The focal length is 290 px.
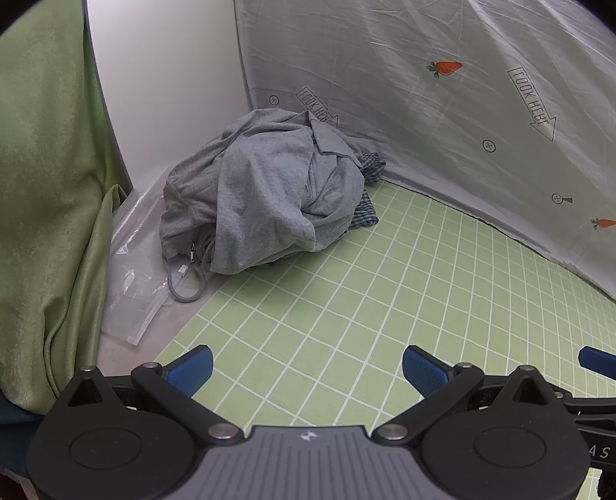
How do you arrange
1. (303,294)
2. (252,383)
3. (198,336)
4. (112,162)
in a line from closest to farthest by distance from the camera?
1. (252,383)
2. (198,336)
3. (303,294)
4. (112,162)

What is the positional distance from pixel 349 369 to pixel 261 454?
0.273 metres

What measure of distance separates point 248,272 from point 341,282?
0.132m

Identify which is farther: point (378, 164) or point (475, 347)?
point (378, 164)

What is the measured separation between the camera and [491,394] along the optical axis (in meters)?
0.078

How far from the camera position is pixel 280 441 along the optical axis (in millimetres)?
57

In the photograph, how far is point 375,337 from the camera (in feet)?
1.114

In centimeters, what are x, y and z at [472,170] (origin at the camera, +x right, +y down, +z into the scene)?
(34.7, -22.2, 50.7)

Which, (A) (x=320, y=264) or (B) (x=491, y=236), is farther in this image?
(B) (x=491, y=236)

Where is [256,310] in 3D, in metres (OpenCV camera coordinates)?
(-0.066, 0.044, 0.361)

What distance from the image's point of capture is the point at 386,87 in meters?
0.485

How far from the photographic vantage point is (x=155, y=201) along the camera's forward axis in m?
0.469

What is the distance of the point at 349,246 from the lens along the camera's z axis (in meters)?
0.453

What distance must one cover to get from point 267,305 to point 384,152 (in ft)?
1.531

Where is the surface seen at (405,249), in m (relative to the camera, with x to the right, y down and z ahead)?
(0.161, -0.043, 0.455)

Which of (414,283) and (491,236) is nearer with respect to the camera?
(414,283)

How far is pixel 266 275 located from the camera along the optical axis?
0.403 metres

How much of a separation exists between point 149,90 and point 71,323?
0.430 m

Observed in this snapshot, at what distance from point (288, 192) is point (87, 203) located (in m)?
0.400

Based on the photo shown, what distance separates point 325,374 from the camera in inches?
12.03

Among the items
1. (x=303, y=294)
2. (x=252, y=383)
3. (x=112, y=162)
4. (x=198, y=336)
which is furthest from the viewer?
(x=112, y=162)

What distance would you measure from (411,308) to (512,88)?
44.1 cm

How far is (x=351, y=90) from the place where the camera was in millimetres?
537
